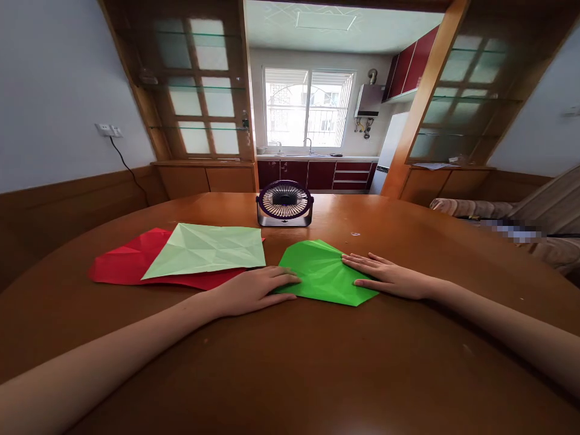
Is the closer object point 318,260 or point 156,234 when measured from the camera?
point 318,260

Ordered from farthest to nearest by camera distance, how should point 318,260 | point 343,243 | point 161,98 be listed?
point 161,98, point 343,243, point 318,260

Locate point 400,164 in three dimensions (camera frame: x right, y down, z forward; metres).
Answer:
(1.094, -0.685, 1.888)

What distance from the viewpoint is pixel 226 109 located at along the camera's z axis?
1.681m

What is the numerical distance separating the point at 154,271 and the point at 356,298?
1.194ft

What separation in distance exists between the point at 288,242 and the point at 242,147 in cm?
182.0

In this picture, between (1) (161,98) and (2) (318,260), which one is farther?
(1) (161,98)

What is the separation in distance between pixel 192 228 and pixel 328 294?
0.388 metres

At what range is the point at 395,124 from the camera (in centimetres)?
247.1

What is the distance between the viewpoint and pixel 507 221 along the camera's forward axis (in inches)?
53.11

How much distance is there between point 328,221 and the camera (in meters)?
0.631

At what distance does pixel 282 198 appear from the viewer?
555 mm

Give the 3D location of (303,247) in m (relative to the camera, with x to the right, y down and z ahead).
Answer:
(0.032, 0.094, 0.451)

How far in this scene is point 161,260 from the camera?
386 mm

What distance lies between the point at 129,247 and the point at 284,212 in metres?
0.385

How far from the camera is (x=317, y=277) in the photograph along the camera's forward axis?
1.182 ft

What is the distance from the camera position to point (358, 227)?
589mm

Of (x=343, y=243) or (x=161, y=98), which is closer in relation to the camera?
(x=343, y=243)

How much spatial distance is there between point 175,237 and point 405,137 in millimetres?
2169

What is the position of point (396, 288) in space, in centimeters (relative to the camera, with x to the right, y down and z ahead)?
(17.7, 15.5, 31.3)

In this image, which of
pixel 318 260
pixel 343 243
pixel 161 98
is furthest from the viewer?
pixel 161 98

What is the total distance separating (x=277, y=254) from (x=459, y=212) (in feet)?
5.605

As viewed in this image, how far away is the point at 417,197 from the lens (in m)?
1.912
